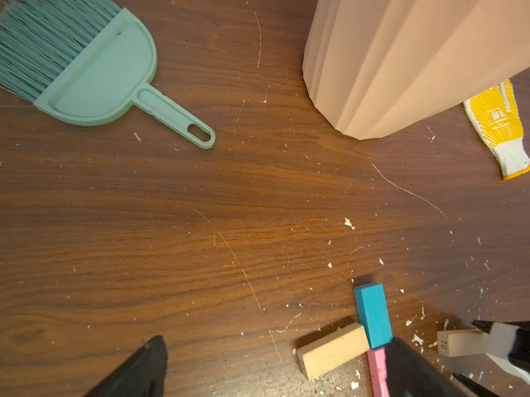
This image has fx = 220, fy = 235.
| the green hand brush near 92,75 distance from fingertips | 25.5 centimetres. |
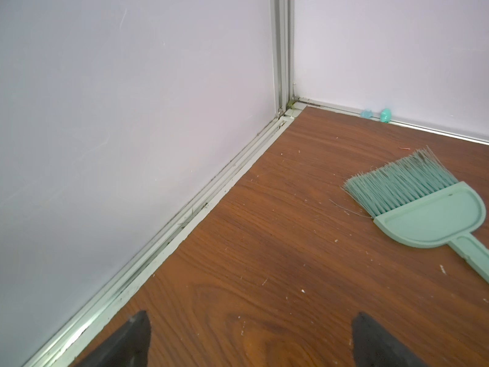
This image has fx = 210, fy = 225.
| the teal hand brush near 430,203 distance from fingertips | 27.1 centimetres. |
